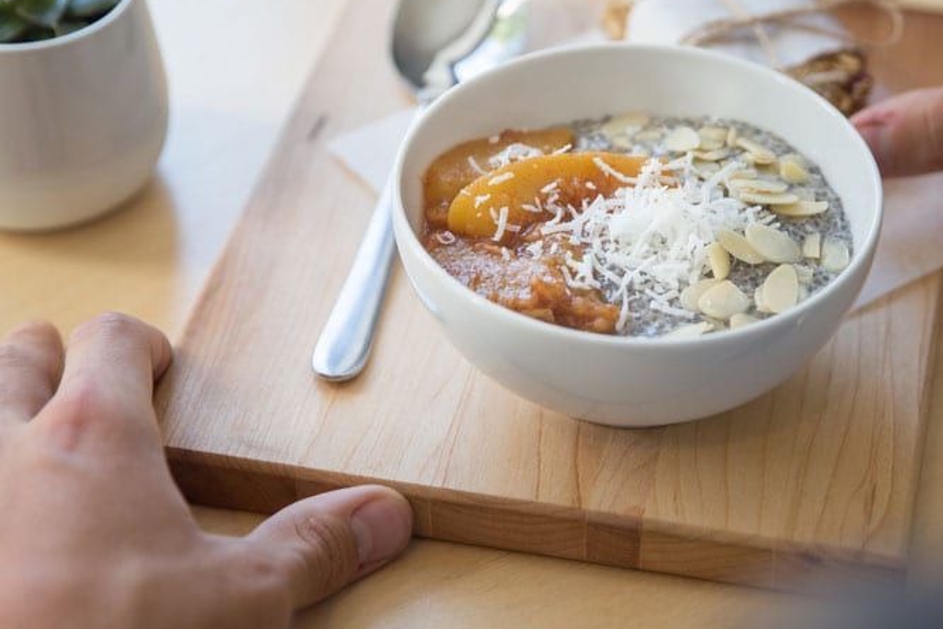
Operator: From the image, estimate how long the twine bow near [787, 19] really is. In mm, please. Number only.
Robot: 72
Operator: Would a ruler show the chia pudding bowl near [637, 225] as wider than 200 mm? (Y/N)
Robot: N
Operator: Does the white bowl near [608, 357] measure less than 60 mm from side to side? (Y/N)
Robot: N
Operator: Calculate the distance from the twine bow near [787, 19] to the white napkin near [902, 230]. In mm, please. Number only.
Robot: 92
